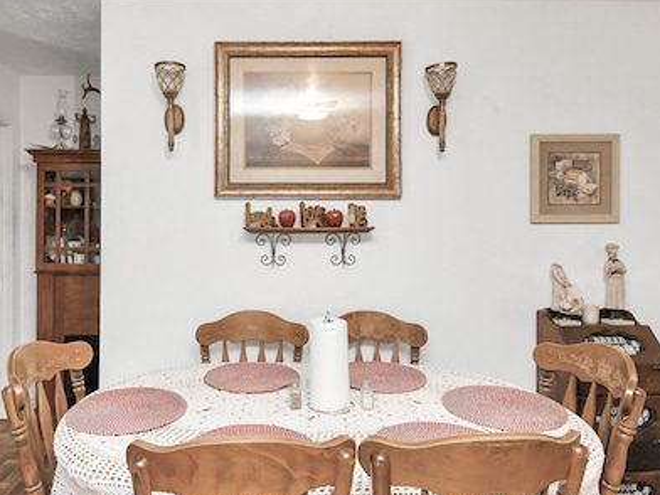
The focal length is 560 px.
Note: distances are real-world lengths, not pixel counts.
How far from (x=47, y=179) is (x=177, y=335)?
5.44 ft

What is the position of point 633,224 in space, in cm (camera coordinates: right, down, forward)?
(150, -11, 300)

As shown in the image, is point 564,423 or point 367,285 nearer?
point 564,423

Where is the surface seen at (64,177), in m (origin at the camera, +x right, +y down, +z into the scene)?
(-1.78, -0.47, 3.59)

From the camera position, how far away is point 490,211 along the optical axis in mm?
2916

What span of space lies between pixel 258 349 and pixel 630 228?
6.43ft

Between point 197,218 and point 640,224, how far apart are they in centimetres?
222

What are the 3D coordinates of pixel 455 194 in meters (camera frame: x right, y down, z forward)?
(0.61, -0.26, 2.89)

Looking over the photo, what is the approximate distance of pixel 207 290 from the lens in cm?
276

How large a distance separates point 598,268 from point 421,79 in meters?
1.29

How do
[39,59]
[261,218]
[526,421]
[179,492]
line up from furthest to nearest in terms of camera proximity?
1. [39,59]
2. [261,218]
3. [526,421]
4. [179,492]

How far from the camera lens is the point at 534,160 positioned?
2937 mm

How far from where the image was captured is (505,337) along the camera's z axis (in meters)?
2.92

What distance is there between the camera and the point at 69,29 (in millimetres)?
3046

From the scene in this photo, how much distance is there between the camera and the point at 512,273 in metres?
2.93

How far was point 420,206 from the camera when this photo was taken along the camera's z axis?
287cm

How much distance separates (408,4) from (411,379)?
1858 mm

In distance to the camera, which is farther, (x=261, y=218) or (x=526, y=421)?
(x=261, y=218)

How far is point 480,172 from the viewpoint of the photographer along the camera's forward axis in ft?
9.55

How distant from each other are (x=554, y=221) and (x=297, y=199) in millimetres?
1290

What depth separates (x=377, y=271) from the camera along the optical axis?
9.36 feet

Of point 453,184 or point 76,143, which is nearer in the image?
point 453,184

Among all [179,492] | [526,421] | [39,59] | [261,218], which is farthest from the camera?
[39,59]
